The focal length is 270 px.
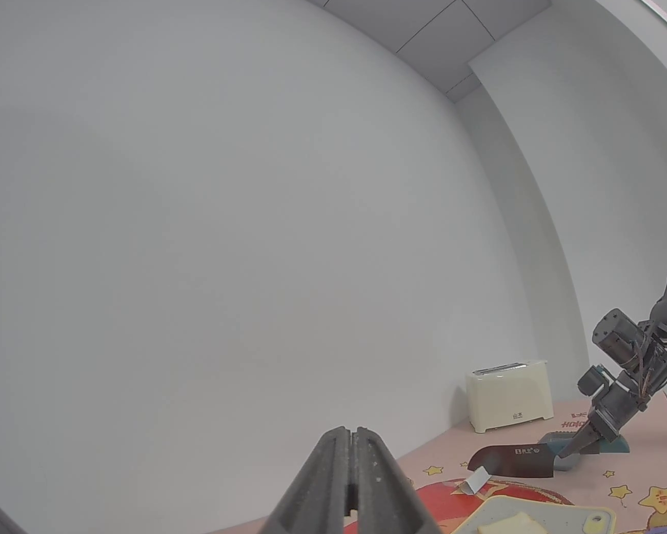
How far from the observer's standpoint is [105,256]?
14.44 inches

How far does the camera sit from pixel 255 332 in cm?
47.2

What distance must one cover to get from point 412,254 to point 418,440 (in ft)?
1.775

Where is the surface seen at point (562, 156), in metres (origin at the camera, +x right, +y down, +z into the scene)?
(1.297, -0.675, 1.198)

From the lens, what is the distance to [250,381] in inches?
17.07

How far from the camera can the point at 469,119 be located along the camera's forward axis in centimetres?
177.8

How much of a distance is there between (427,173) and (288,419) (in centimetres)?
106.0

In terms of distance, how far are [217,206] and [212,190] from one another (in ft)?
0.126

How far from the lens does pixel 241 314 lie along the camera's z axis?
46.9 cm

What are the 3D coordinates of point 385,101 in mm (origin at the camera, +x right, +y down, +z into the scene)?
(231, -763, 1131)

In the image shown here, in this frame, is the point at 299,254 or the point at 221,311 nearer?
the point at 221,311

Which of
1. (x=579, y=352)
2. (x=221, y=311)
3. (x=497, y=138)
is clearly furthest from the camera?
(x=497, y=138)

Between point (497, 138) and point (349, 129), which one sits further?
point (497, 138)

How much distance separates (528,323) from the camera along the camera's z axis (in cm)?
128.1

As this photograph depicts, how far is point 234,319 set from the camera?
1.502 feet

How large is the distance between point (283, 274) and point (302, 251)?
7.6 centimetres

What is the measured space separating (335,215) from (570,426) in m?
0.803

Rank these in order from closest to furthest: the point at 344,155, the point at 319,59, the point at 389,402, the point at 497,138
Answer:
the point at 389,402 → the point at 344,155 → the point at 319,59 → the point at 497,138

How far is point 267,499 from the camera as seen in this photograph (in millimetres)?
360

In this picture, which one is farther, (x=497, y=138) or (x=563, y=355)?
(x=497, y=138)

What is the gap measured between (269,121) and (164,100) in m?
0.268

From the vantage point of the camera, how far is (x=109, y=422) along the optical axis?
0.287 m

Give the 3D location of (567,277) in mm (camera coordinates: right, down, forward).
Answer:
(1295, 29, 1190)
